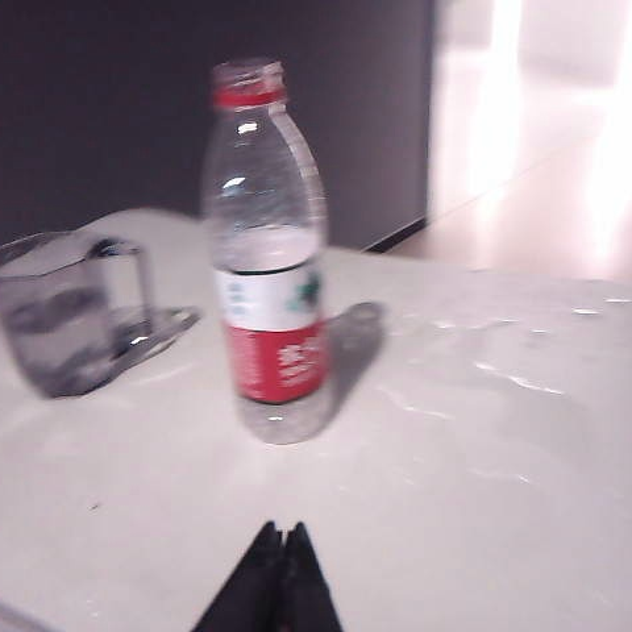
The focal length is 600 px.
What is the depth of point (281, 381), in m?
0.363
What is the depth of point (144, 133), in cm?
150.1
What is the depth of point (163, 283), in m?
0.610
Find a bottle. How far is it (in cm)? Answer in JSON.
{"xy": [262, 187], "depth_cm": 30.2}
